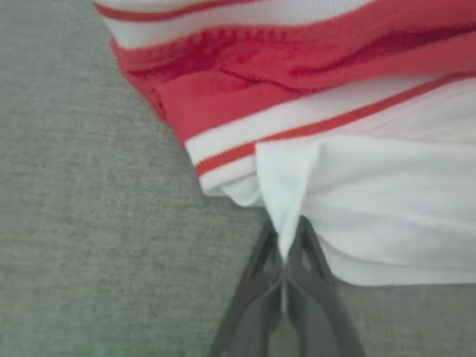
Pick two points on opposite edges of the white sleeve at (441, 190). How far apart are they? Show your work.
Physical span ≈ 6.1 cm
Opposite edges: (439, 95), (444, 283)
Span in pixels = √((444 − 439)² + (283 − 95)²) = 188 px
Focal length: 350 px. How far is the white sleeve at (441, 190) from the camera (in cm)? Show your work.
Depth = focal length × physical span ÷ span in pixels = 350 × 6.1 ÷ 188 = 11.4 cm
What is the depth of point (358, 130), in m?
0.110
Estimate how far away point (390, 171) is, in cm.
10.6
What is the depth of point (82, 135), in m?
0.109
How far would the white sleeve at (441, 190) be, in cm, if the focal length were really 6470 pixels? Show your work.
Depth = focal length × physical span ÷ span in pixels = 6470 × 6.1 ÷ 188 = 209.9 cm
